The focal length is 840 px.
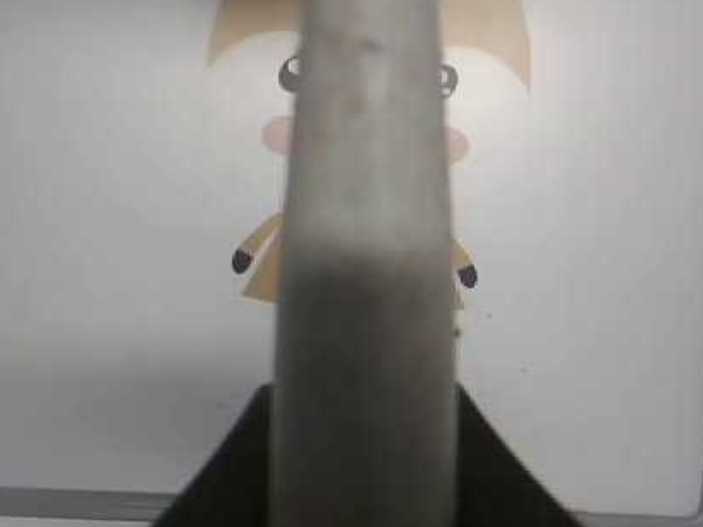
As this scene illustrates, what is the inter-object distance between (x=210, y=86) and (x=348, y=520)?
0.580ft

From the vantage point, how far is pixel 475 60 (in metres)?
0.238

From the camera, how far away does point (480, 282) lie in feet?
0.790

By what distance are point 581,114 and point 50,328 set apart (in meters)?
0.161

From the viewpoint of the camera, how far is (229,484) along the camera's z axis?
9.0cm

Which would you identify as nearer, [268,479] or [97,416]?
[268,479]

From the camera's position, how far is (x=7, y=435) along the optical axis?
23.8 cm

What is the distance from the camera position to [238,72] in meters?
0.236

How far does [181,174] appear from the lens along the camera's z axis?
0.236 m

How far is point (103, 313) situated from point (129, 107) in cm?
5.8

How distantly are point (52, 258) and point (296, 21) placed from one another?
0.094 metres

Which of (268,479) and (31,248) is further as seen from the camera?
(31,248)

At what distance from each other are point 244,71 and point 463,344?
98 millimetres

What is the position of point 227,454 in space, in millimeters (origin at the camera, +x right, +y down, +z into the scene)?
(-14, 22, 97)

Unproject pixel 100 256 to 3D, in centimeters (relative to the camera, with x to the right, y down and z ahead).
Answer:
(-7.0, -0.2, 23.7)

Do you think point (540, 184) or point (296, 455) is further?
point (540, 184)

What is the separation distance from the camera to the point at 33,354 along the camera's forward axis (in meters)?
0.238

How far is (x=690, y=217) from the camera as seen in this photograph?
0.796 feet

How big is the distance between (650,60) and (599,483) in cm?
12.3

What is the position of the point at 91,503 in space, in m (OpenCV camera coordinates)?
(-0.073, 0.068, 0.239)

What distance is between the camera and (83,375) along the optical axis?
23.8cm
